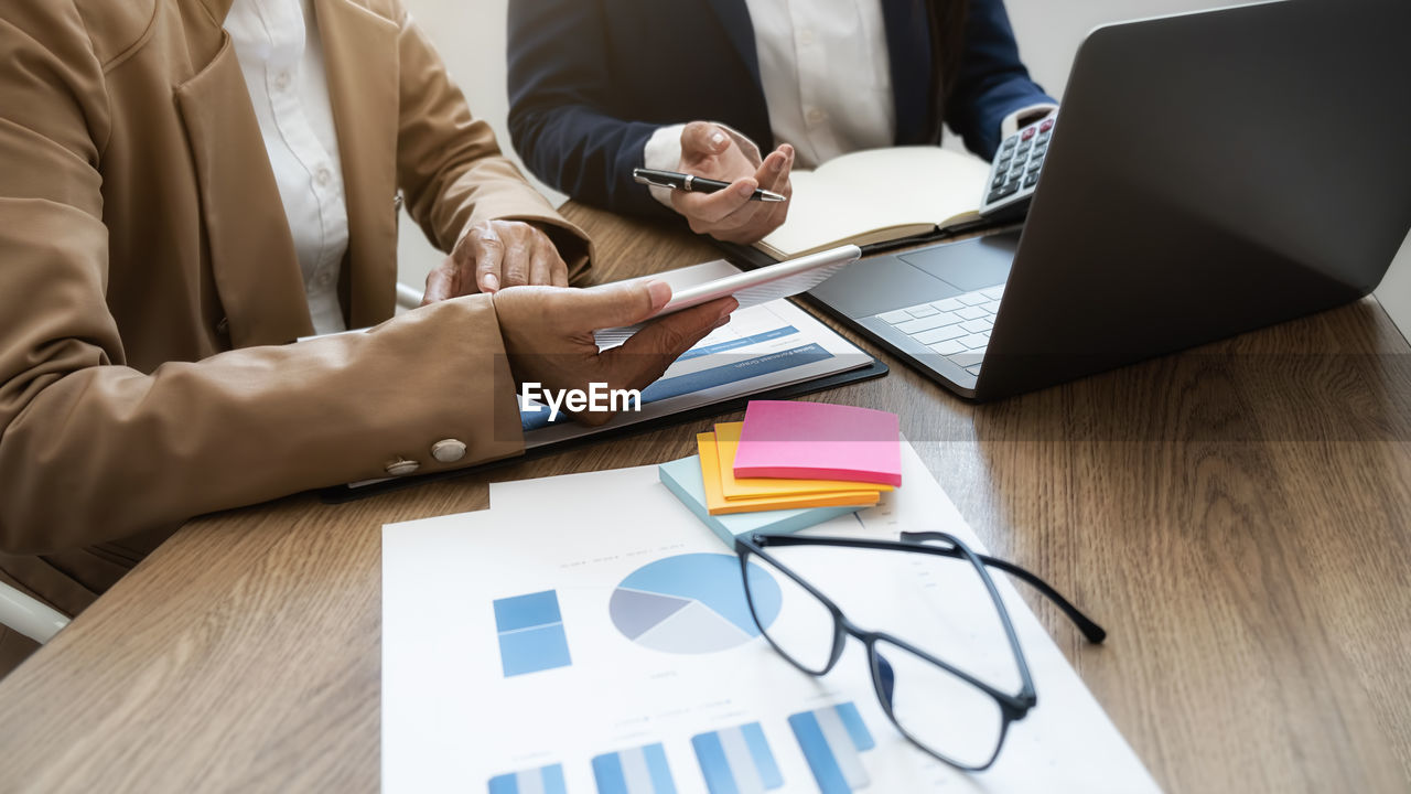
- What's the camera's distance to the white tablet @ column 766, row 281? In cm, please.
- The white tablet @ column 766, row 281 sits about 56.3 cm away.
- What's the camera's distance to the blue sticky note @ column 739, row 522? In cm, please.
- The blue sticky note @ column 739, row 522 sits about 50.8 cm away.
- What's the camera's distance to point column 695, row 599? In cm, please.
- Point column 695, row 599 sits about 47.4 cm away.
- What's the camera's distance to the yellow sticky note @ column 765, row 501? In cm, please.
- The yellow sticky note @ column 765, row 501 sits about 51.4 cm away.
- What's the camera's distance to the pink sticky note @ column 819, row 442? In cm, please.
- The pink sticky note @ column 819, row 442 sits about 54.3 cm away.
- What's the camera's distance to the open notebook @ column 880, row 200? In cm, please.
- The open notebook @ column 880, row 200 sits about 89.8 cm away.
